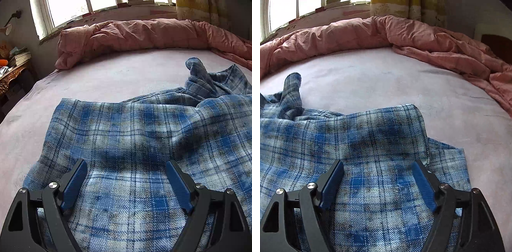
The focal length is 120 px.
Tell me the distance from the camera to the shirt at x=339, y=145. Report lengths in centimeters.
Answer:
12.0 cm
Tell me the distance from the camera to the spot at pixel x=412, y=52. Report lengths in centimeters.
Answer:
40.9 cm
Tell me the distance from the camera to the sheet at x=417, y=77. Report lengths in centimeters.
Answer:
27.4 cm
Tell me the distance from the camera to the spot at pixel x=400, y=225. Report lengths in centimeters.
Answer:
6.7 cm
Tell me the distance from the camera to the spot at pixel x=381, y=131. Report lengths in centimeters.
Answer:
12.1 cm
Tell me the distance from the camera to the spot at pixel x=333, y=103. Report lengths in centimeters.
Answer:
19.0 cm
I'd like to know the distance between the shirt at x=339, y=145 and the sheet at x=417, y=77. Report lengths in centimeters.
Answer:
24.4 cm
